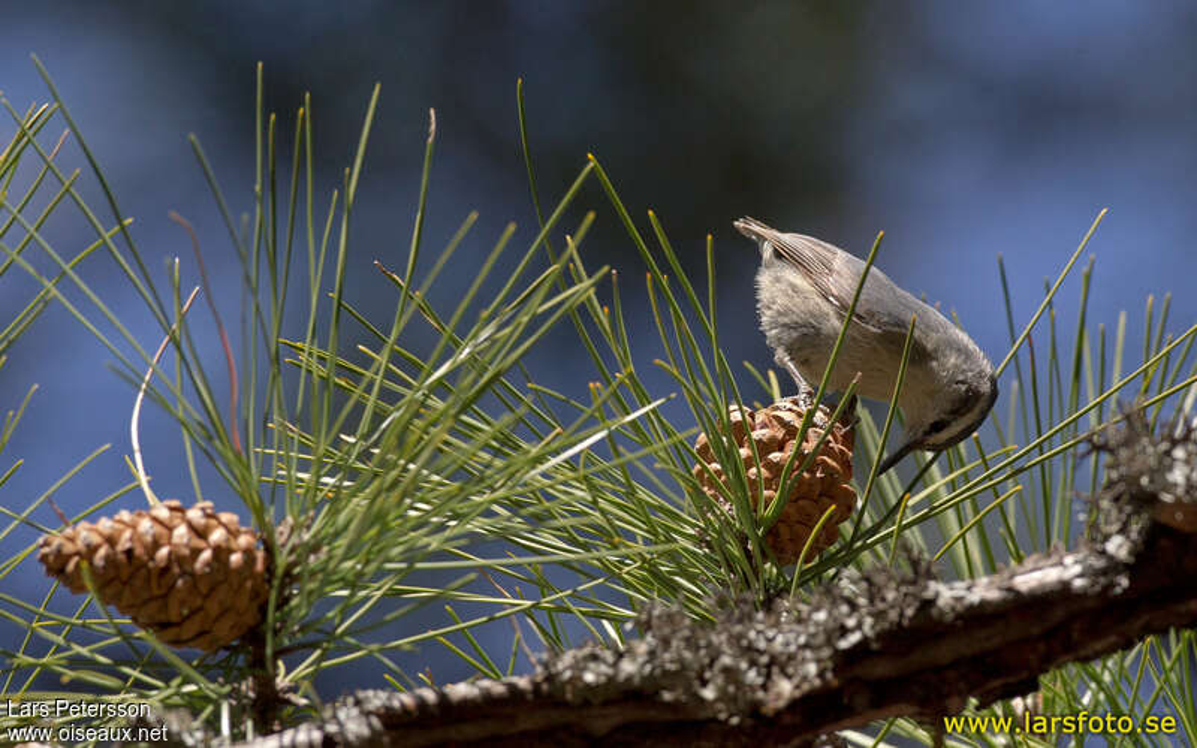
How wide does the hand have to open to take the small gray bird near column 870, row 338 (metres)?

0.040 m

Can you tell how far the small gray bird near column 870, row 338 is from the camera (metres)?

0.509 m

